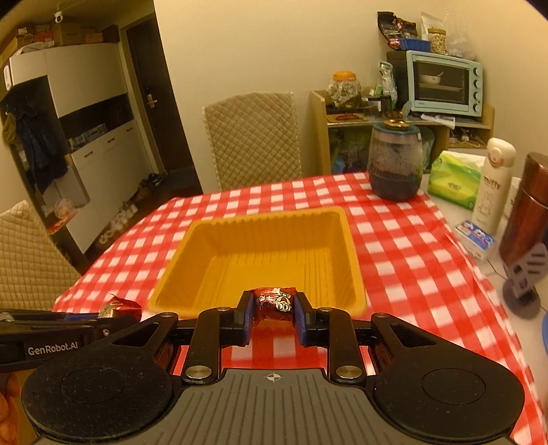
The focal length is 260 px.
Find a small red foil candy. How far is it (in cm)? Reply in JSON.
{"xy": [273, 302], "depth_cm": 12.5}
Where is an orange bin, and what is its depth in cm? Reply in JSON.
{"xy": [305, 251], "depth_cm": 43.8}
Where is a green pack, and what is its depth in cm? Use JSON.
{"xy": [455, 173], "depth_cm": 45.8}
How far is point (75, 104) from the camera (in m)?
1.600
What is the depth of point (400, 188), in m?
0.484
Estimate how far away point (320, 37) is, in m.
0.996
